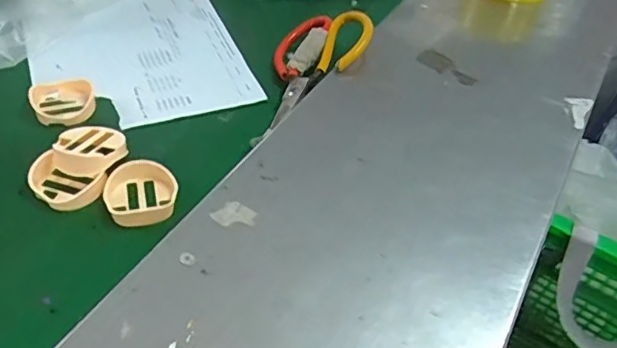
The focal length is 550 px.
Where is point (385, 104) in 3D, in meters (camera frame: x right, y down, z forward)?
(0.072, -0.065, 0.522)

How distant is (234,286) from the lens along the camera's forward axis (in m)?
0.379

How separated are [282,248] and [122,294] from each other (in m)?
0.114

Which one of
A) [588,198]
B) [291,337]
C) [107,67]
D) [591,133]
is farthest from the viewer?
[591,133]

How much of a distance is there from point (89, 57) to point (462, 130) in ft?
1.251

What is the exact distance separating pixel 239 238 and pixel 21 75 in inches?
11.94

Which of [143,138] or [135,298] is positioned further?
[143,138]

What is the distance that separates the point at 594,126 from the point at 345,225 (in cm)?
81.0

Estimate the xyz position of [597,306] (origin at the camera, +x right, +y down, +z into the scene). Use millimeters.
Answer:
(387, 177, 741)

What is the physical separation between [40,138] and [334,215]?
267 mm

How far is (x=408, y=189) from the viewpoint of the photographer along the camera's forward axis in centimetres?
45.7

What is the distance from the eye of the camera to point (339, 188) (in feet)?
1.474

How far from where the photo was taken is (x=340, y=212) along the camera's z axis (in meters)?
0.430

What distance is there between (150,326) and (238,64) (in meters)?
0.322

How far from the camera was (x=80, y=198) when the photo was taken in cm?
44.2

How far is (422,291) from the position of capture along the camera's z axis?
38.9 centimetres

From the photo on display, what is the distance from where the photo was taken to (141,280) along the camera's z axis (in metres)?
0.375

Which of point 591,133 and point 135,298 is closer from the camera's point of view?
point 135,298

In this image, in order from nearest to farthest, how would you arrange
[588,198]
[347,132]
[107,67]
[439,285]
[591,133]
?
[439,285]
[347,132]
[107,67]
[588,198]
[591,133]

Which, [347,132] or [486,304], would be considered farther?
[347,132]

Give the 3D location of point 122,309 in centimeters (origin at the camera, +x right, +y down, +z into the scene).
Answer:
(-12.1, 8.8, 36.0)

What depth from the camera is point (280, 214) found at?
0.424 metres

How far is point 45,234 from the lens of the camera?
42.5 cm
